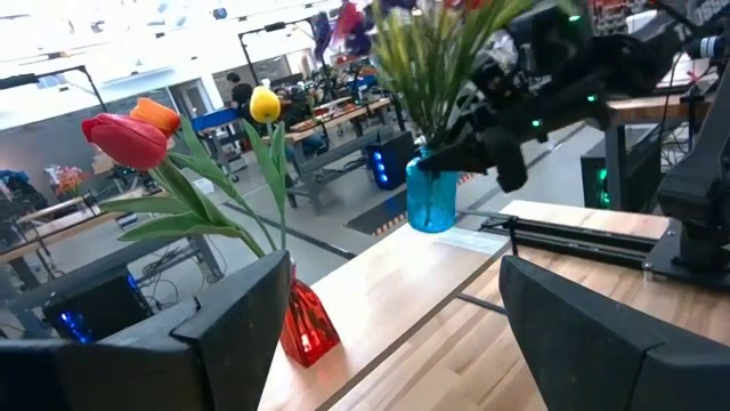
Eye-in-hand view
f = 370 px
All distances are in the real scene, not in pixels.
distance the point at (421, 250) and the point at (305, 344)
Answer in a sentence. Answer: The straight-line distance between the point at (421, 250) and the point at (305, 344) is 9.5 inches.
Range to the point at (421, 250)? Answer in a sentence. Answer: Looking through the camera, the point at (421, 250) is about 22.5 inches away.
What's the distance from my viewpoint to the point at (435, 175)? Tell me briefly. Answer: The point at (435, 175) sits 18.2 inches from the camera.
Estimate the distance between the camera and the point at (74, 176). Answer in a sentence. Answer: Looking through the camera, the point at (74, 176) is about 102.6 inches away.
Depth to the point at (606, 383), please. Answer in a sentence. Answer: The estimated depth of the point at (606, 383) from the camera is 2.6 inches.
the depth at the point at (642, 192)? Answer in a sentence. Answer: The z-distance from the camera to the point at (642, 192) is 72.0 inches.
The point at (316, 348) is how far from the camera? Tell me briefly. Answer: The depth of the point at (316, 348) is 16.1 inches.
